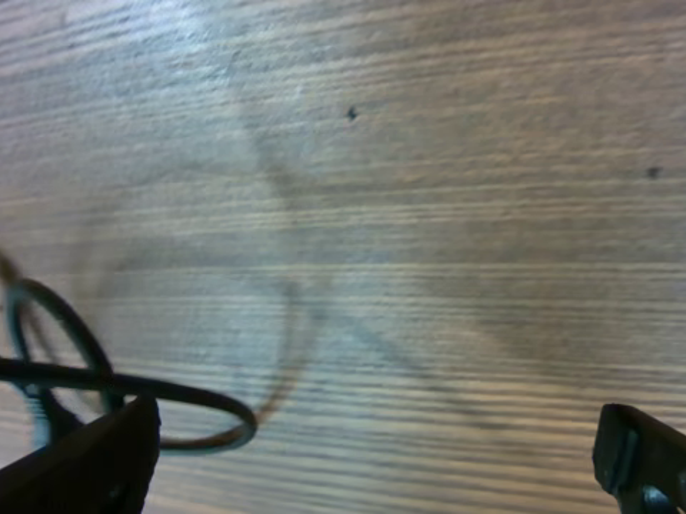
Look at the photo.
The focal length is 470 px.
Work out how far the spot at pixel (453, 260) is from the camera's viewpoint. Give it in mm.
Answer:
147mm
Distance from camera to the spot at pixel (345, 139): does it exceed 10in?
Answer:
Nope
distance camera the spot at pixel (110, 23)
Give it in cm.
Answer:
15.5cm
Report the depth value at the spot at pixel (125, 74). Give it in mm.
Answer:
160mm
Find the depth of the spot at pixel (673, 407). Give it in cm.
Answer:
14.1cm
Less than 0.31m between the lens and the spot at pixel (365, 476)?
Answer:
Yep
